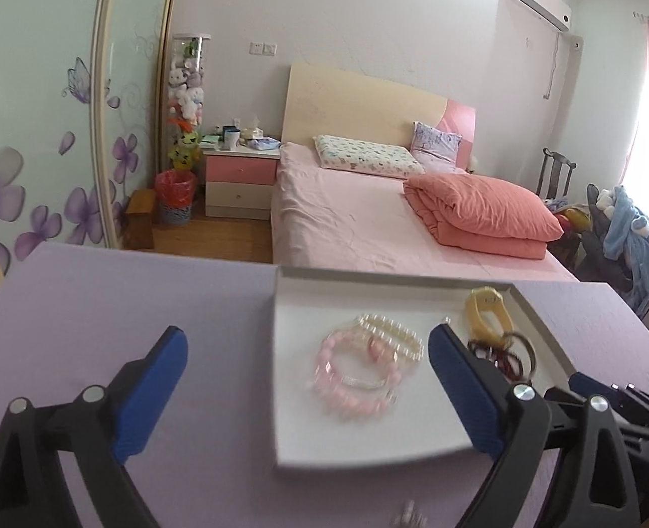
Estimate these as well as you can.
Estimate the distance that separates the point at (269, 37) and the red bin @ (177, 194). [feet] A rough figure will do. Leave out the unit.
4

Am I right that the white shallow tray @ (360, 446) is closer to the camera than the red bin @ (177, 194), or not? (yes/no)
Yes

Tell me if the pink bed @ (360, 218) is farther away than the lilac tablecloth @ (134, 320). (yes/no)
Yes

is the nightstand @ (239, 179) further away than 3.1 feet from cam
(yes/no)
Yes

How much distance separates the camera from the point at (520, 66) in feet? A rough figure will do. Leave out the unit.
6

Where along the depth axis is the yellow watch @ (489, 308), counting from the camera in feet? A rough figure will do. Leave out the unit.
1

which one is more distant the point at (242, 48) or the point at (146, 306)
point at (242, 48)

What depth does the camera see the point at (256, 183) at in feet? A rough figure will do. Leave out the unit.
6

